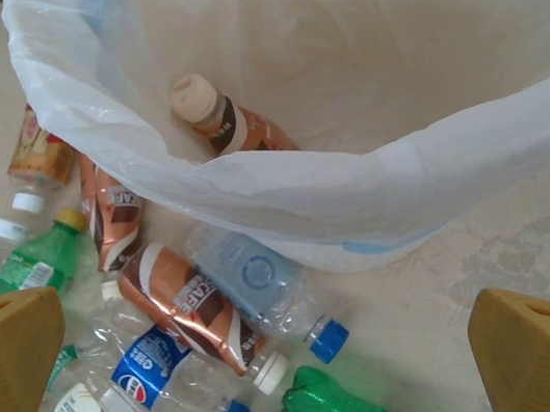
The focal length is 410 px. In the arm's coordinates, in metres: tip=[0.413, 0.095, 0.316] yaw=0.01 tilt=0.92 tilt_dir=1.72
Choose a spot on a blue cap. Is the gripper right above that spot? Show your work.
Blue cap: pixel (331, 339)
Where the gripper would land: (328, 339)
Offset right in the image ~ 0.002 m
Offset up in the image ~ 0.000 m
Image right, in the arm's axes = (cos(yaw), sin(yaw)) = (cos(0.01), sin(0.01)) = (1.000, 0.010)
Image up, in the arm's axes = (-sin(yaw), cos(yaw)) = (-0.010, 1.000)
Move = offset right * image right + offset up * image up = 0.002 * (1.000, 0.010) + 0.000 * (-0.010, 1.000) = (0.002, 0.000) m
New position = tip + move = (0.413, 0.095) + (0.002, 0.000) = (0.415, 0.095) m
Length of the move = sqrt(0.002**2 + 0.000**2) = 0.002 m
Lined up (within 0.02 m)? 0.002 < 0.02, so yes
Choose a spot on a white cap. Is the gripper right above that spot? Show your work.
White cap: pixel (192, 94)
Where the gripper would land: (328, 339)
Offset right in the image ~ -0.078 m
Offset up in the image ~ 0.158 m
Image right, in the arm's axes = (cos(yaw), sin(yaw)) = (cos(0.01), sin(0.01)) = (1.000, 0.010)
Image up, in the arm's axes = (-sin(yaw), cos(yaw)) = (-0.010, 1.000)
Move = offset right * image right + offset up * image up = -0.078 * (1.000, 0.010) + 0.158 * (-0.010, 1.000) = (-0.080, 0.157) m
New position = tip + move = (0.413, 0.095) + (-0.080, 0.157) = (0.333, 0.252) m
Length of the move = sqrt((-0.080)**2 + 0.157**2) = 0.176 m
Lined up (within 0.02 m)? 0.176 >= 0.02, so no
